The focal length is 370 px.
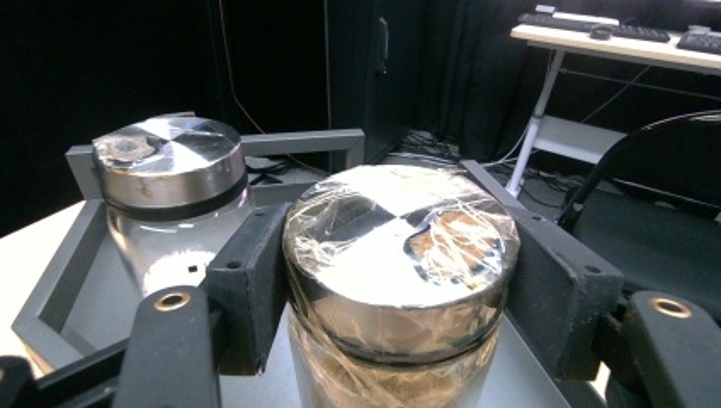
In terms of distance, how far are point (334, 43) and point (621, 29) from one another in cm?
115.4

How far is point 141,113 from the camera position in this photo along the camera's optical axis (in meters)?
1.10

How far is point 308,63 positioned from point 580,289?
1160 mm

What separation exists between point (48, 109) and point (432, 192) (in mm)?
1118

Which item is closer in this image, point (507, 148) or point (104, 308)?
point (104, 308)

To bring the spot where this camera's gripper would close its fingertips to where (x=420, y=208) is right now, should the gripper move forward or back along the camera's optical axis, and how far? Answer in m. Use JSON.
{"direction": "back", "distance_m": 0.025}

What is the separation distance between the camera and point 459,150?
2.32 meters

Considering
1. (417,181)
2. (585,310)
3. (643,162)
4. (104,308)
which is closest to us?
(585,310)

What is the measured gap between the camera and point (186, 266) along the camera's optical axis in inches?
5.98

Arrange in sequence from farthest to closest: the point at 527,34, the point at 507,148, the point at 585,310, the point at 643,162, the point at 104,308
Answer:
the point at 507,148 → the point at 527,34 → the point at 643,162 → the point at 104,308 → the point at 585,310

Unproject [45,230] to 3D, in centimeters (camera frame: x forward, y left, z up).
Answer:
(37.5, 32.2, -2.7)

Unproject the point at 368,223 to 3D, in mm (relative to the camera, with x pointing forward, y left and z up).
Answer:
(83, -2, -4)

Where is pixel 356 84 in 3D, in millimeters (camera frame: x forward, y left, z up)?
(1244, 13, 403)

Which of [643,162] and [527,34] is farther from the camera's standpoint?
[527,34]

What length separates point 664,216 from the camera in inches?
38.20

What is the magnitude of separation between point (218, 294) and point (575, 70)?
2119mm

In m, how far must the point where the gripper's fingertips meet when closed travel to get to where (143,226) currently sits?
0.09

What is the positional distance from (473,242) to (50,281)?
7.89 inches

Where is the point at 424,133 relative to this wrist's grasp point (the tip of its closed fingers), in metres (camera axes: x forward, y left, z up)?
(2.375, -0.422, 0.480)

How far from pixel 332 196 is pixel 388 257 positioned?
0.03 m

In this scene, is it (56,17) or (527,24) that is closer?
(56,17)

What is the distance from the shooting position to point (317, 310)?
74 mm

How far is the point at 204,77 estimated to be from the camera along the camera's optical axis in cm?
125.1

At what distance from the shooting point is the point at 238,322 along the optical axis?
2.70 inches

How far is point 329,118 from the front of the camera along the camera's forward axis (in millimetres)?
1196

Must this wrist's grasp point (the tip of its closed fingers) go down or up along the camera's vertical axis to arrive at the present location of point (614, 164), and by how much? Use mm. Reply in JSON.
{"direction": "up", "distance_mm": 82}

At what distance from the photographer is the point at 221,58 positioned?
120.7cm
